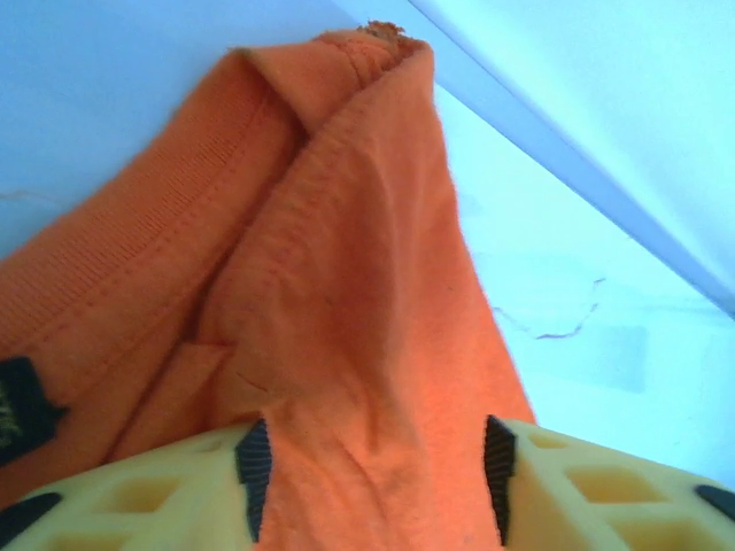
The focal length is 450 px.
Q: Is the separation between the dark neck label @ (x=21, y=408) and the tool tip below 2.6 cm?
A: No
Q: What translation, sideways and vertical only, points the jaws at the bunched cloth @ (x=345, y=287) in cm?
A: 0.6 to the left, then 2.8 up
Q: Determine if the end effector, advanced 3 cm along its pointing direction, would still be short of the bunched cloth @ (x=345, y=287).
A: No
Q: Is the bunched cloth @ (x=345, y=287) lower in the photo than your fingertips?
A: No
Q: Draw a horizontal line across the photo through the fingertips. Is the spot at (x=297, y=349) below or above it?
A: Above
